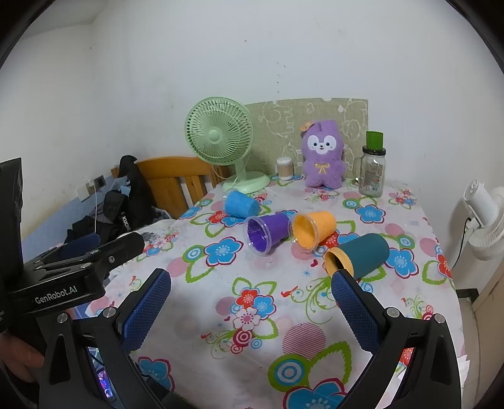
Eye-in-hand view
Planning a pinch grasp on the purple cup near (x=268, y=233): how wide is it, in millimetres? 93 millimetres
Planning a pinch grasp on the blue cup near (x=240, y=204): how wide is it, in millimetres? 62 millimetres
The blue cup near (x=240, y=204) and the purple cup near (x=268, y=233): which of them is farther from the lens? the blue cup
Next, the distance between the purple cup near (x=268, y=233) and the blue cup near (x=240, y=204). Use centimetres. 15.4 centimetres
